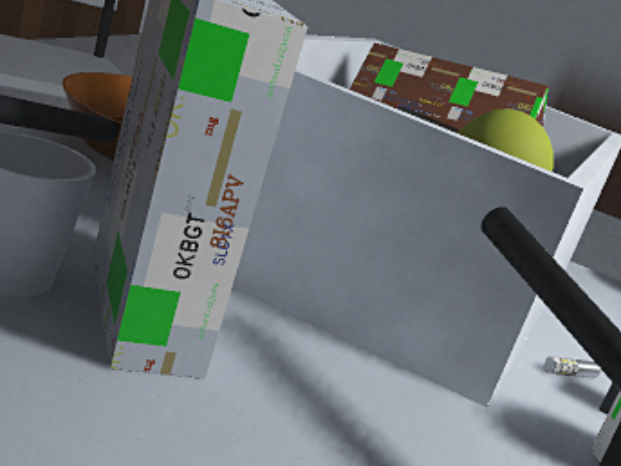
**Along the viewing direction, how far away is the box located at (190, 165)?
A. 82.9 centimeters
B. 145.2 centimeters
C. 47.4 centimeters
D. 27.1 centimeters**
C. 47.4 centimeters

**how much deeper in the frame is the surface at (417, 260) than the surface at (609, 454)
A. 15.5 centimeters
B. 23.5 centimeters
C. 35.8 centimeters
D. 10.2 centimeters**
B. 23.5 centimeters

**The surface at (159, 288) or the surface at (74, 248), which one's closer?
A. the surface at (159, 288)
B. the surface at (74, 248)**
A. the surface at (159, 288)

